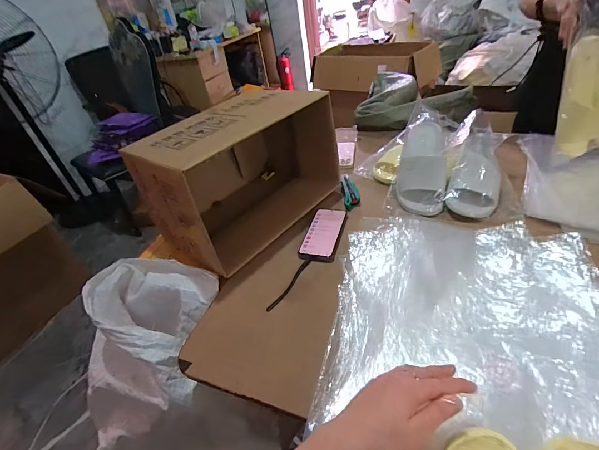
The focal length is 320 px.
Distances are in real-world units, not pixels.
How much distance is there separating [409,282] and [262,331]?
0.862 feet

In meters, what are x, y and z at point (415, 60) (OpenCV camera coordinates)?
(0.797, -1.131, 2.212)

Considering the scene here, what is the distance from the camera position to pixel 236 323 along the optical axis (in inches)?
22.56

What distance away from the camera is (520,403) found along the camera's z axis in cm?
38.6

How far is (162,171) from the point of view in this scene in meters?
0.622

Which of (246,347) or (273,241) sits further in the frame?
(273,241)

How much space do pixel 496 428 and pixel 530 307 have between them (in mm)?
180

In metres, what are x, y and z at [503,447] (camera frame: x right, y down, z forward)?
(0.211, 0.230, 0.332)

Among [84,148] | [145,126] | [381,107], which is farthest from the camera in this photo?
[84,148]

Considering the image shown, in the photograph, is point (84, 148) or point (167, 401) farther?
point (84, 148)

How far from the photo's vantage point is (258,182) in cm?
98.5

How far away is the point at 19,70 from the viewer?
6.006ft

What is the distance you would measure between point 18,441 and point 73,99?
6.385ft

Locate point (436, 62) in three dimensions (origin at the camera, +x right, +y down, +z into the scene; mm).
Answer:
(1044, -1244, 2448)

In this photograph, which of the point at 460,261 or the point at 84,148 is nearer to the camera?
the point at 460,261

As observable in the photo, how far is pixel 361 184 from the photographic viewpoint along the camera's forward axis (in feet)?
2.849

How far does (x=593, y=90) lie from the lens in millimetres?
752

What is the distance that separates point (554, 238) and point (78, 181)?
8.108 feet

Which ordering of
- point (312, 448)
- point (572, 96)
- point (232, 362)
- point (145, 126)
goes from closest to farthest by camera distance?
point (312, 448) → point (232, 362) → point (572, 96) → point (145, 126)

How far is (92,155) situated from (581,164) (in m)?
2.170

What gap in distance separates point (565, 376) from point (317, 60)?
2538 mm

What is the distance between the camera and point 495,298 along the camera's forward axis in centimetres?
48.6

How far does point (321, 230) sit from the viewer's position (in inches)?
28.72
